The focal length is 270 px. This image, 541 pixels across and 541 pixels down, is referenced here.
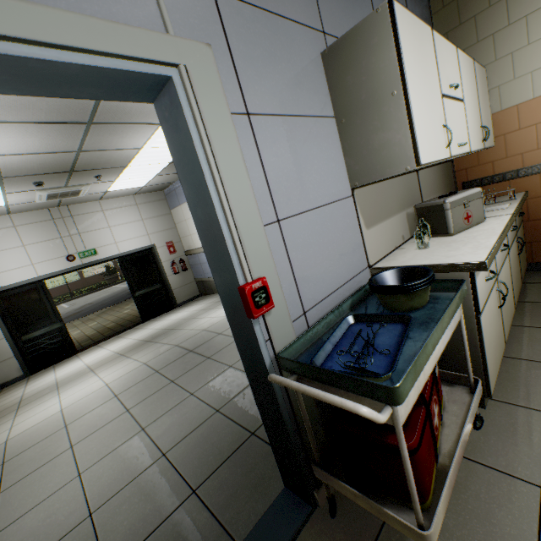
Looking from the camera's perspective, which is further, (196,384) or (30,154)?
(30,154)

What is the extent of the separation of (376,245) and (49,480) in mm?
3123

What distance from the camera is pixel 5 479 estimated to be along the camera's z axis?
2.31 meters

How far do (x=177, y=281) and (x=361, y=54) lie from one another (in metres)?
8.87

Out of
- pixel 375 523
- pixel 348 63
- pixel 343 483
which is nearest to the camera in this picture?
pixel 343 483

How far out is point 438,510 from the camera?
0.97 metres

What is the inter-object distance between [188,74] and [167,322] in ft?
21.5

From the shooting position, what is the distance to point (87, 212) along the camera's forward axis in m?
7.71

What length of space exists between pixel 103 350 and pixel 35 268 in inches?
114

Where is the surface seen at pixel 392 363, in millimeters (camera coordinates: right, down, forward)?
(460, 349, 1019)

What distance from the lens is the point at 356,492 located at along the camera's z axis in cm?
111

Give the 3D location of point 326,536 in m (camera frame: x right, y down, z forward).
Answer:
(0.26, 1.24, 1.27)

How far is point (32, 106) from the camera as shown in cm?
289

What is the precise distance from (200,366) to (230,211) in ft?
8.76

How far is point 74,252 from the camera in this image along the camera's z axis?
294 inches

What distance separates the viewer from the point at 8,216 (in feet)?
21.7

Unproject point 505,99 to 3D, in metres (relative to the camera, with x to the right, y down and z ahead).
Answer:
(2.51, -1.82, 2.88)

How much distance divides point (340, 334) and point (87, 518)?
201 centimetres

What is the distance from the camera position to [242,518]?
4.76 ft

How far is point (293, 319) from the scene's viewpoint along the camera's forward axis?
1.34 m

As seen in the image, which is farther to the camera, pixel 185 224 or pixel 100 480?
pixel 185 224

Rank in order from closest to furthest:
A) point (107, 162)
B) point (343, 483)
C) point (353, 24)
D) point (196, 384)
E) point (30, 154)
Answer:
point (343, 483) < point (353, 24) < point (196, 384) < point (30, 154) < point (107, 162)

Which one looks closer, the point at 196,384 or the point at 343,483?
the point at 343,483
